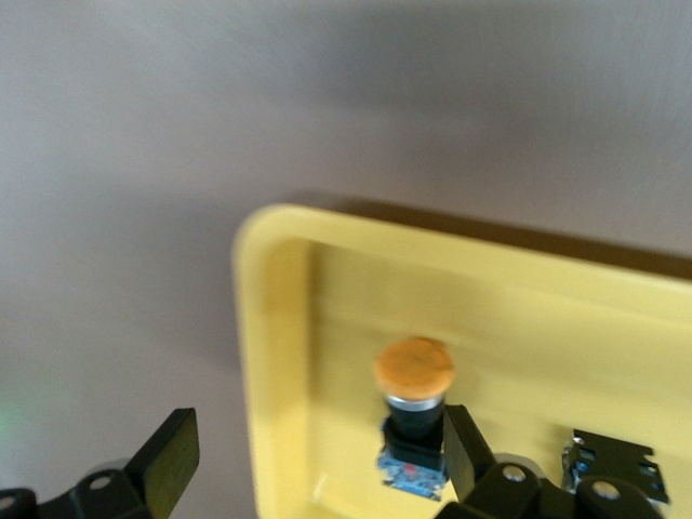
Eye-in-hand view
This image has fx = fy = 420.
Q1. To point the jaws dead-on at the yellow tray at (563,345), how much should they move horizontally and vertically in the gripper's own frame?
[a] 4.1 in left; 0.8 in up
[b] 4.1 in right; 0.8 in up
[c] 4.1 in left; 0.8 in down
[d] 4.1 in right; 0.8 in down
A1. b

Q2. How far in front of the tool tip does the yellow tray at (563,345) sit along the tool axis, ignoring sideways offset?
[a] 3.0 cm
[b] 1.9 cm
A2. b

